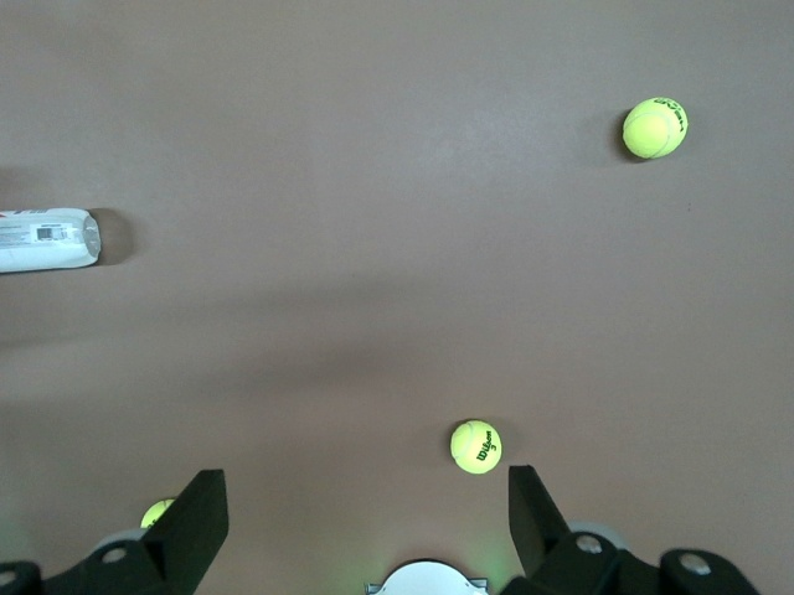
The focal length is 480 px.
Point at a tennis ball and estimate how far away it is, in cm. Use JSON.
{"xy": [654, 127], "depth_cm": 54.3}
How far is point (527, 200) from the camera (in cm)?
60.9
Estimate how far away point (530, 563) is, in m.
0.12
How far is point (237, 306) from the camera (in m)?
0.65
